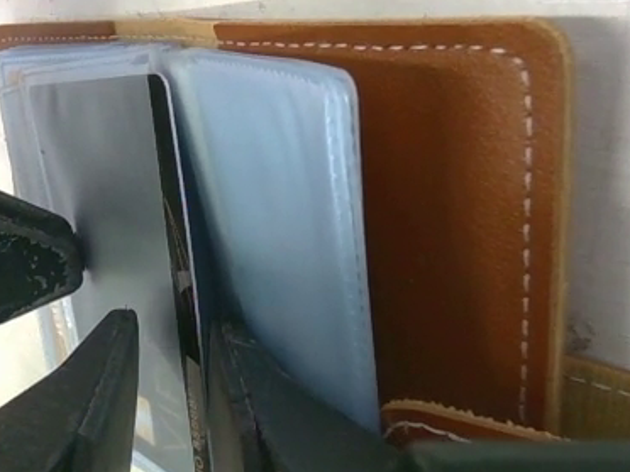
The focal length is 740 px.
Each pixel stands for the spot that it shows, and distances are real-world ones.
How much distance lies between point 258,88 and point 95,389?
1.96 inches

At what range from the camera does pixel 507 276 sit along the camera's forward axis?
0.10 meters

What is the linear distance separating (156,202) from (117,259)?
0.02 metres

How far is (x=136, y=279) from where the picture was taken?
151 mm

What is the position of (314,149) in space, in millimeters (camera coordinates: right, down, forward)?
(-1, -12, 104)

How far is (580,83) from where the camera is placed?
0.294 ft

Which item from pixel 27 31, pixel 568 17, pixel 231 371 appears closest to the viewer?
pixel 568 17

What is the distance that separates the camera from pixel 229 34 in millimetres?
126

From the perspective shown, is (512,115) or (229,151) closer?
(512,115)

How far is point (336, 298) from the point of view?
110 millimetres

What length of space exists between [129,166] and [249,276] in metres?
0.04

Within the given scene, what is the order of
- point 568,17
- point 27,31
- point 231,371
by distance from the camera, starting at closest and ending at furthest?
point 568,17, point 231,371, point 27,31

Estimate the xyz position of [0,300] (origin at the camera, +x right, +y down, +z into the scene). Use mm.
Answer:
(-67, 14, 148)

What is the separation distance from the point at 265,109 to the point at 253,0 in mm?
24

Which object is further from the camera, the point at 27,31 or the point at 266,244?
the point at 27,31

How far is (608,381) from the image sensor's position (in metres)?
0.10

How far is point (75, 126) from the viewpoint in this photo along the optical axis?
15.4 centimetres

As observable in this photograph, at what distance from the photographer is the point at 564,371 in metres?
0.10

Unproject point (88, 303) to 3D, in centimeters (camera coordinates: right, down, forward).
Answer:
(-5.5, 1.6, 17.1)

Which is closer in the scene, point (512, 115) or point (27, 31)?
point (512, 115)

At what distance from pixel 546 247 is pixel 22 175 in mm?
134

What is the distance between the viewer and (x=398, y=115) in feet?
0.34
